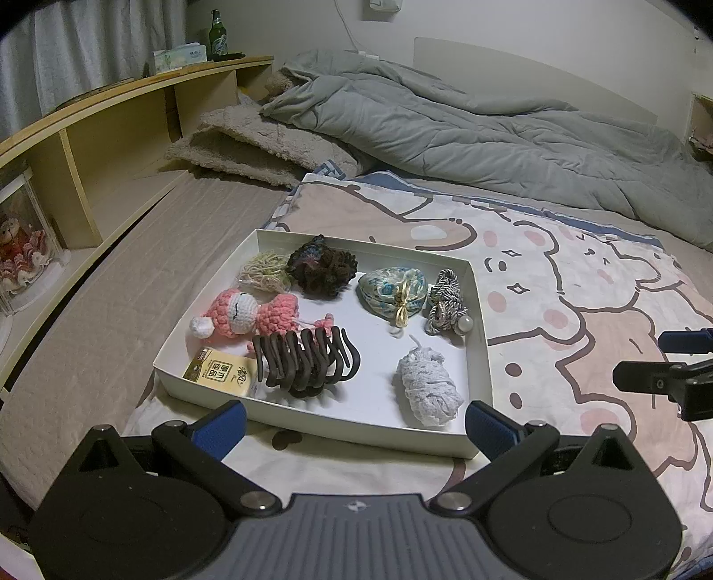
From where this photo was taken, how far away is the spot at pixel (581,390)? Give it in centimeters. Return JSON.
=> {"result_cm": 33.1}
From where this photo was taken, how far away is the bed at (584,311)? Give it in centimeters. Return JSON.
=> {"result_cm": 43.5}
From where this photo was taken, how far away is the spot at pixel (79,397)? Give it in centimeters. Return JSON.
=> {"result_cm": 30.4}
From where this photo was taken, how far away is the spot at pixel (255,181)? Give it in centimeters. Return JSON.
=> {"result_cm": 73.3}
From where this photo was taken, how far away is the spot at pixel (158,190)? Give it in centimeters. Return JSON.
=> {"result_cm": 65.1}
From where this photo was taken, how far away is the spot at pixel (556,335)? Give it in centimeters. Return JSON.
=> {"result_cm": 39.7}
